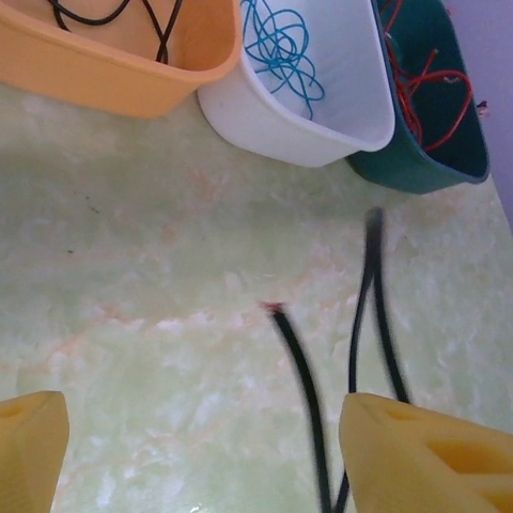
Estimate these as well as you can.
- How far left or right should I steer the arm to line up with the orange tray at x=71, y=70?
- Best guess: 6.8 centimetres left.
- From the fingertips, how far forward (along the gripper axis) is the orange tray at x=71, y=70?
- The orange tray at x=71, y=70: 15.9 centimetres.
